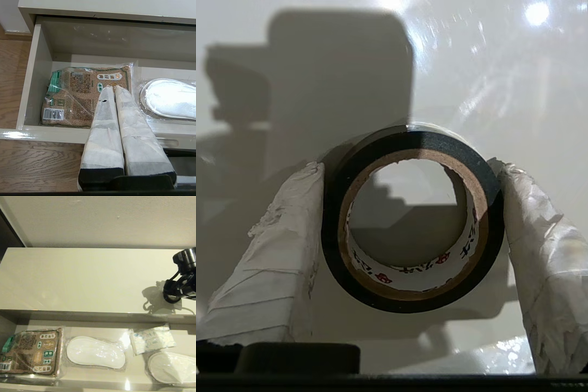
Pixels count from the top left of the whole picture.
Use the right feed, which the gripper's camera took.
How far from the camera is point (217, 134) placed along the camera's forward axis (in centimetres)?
30.7

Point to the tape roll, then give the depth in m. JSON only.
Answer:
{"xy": [412, 218], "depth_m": 0.342}

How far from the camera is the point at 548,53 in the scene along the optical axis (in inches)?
12.33

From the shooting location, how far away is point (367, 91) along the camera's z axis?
12.19 inches

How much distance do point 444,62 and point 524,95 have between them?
7.9 cm

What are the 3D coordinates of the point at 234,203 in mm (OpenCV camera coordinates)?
(-145, 6, 320)

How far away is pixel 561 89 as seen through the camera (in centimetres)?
31.9

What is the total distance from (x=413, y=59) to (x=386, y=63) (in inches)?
0.93

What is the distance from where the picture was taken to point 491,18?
0.30 m

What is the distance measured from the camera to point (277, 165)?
316 mm

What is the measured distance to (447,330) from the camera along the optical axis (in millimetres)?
369

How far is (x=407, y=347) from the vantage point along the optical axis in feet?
1.21

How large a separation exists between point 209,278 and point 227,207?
0.07 meters

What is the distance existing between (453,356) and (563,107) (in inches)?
10.76

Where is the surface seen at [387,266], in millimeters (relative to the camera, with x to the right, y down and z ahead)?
(-4, 70, 346)
